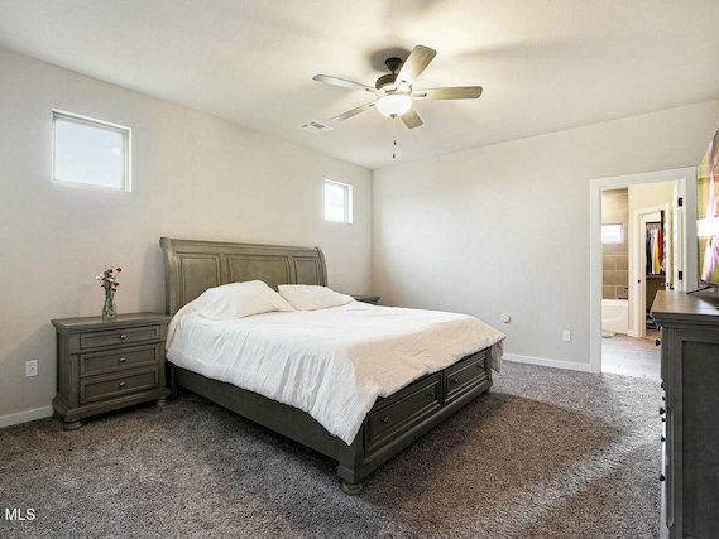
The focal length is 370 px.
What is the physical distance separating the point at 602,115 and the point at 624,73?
92 centimetres

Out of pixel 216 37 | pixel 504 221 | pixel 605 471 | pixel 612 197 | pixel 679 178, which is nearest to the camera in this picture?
pixel 605 471

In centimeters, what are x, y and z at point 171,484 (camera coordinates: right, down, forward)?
(-103, 117, 199)

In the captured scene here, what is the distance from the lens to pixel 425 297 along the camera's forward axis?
5485mm

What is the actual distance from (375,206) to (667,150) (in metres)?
3.64

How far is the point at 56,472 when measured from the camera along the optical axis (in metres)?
2.08

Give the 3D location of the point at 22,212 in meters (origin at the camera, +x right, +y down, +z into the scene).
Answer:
(-2.57, -0.43, 2.75)

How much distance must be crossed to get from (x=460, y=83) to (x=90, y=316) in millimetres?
3756

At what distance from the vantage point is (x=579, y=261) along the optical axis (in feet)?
14.0

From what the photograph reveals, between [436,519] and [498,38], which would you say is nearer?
[436,519]

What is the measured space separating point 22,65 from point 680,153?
5.84 meters

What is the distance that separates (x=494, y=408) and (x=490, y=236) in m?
2.45

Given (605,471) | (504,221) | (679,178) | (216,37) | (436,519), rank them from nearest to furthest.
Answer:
(436,519)
(605,471)
(216,37)
(679,178)
(504,221)

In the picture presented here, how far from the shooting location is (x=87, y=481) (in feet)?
6.56

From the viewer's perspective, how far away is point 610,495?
6.34ft

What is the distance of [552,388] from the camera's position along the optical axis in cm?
364

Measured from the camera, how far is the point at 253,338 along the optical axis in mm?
2503

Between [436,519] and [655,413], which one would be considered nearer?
[436,519]

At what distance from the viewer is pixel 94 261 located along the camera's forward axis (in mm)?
3108

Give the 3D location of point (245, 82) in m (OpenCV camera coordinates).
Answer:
(-0.99, -1.63, 3.19)

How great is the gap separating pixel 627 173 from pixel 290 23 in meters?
3.70

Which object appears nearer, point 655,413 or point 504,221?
point 655,413

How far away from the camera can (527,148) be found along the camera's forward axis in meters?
4.59
